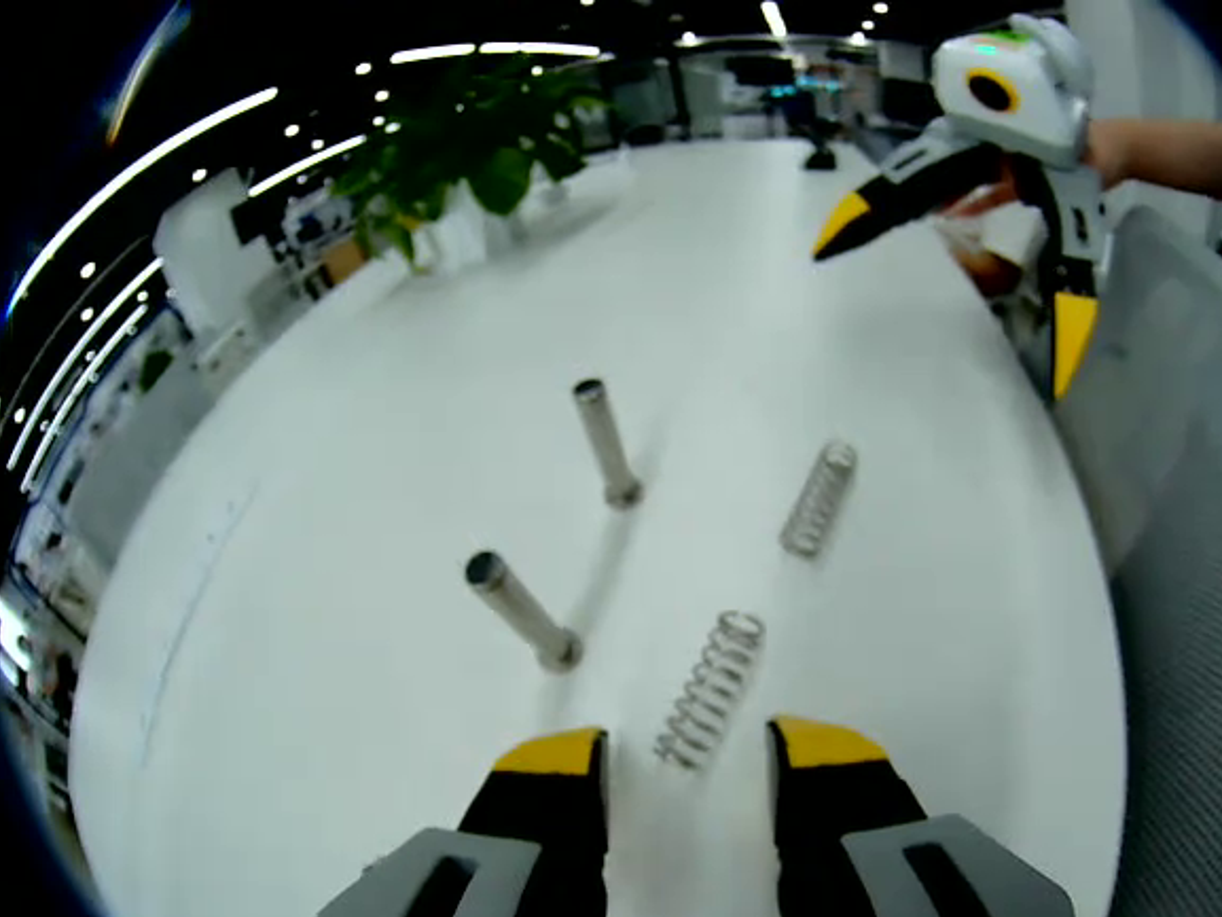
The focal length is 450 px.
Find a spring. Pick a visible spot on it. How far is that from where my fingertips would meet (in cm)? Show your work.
Where the fingertips would meet: pixel (691, 729), depth ≈ 11.6 cm
Spring: pixel (695, 729), depth ≈ 12.9 cm
Forward = object depth - fingertip depth = 12.9 - 11.6 = 1.3 cm
Right of the fingertips ≈ 0.2 cm
Down from the fingertips ≈ 0.7 cm
Distance = √(forward² + right² + down²) = √(1.3² + 0.2² + 0.7²) = 1.5 cm
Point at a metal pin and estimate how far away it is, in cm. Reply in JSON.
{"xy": [492, 581], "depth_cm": 10.4}
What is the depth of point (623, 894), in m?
0.098
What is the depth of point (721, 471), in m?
0.192
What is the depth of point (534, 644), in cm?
13.2
